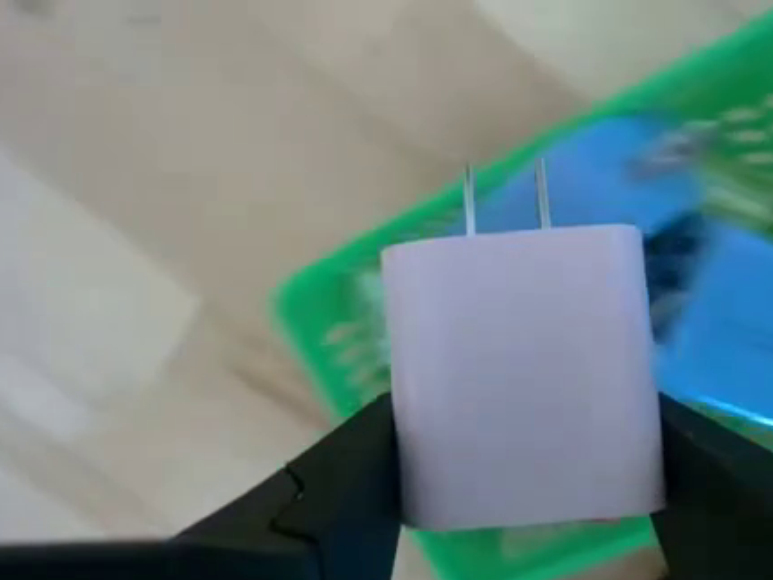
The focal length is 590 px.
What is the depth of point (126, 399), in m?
0.234
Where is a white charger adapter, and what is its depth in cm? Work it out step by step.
Location: (526, 406)
Endpoints: (510, 232), (536, 523)
Span in the image = √((536 - 510)² + (523 - 232)²) = 292 px
Physical span ≈ 4.2 cm
Depth = focal length · physical span / span in the image = 590 · 4.2 / 292 = 8.5 cm
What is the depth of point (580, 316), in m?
0.086
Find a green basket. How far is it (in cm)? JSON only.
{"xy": [766, 87], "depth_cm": 15.0}
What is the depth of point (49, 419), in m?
0.239
